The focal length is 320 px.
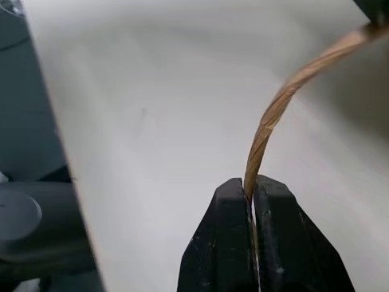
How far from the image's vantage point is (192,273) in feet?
0.21

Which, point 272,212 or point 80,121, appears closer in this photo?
point 272,212

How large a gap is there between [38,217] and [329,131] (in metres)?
0.28

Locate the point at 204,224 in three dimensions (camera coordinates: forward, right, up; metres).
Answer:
(0.072, 0.002, -0.018)

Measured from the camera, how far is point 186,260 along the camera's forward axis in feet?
0.22

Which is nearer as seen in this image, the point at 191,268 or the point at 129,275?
the point at 191,268

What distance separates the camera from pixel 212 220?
0.07 m

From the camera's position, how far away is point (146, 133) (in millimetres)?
169

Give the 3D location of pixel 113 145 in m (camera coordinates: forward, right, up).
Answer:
(0.169, -0.043, 0.000)

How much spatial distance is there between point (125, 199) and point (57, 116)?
0.226 feet

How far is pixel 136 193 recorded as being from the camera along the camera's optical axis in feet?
0.51

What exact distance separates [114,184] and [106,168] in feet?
0.03

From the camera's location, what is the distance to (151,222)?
146 millimetres

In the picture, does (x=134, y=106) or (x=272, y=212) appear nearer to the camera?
(x=272, y=212)

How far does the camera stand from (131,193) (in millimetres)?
155

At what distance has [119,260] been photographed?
140 mm

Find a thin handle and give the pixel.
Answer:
[272,114]

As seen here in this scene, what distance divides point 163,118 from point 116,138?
0.03 metres
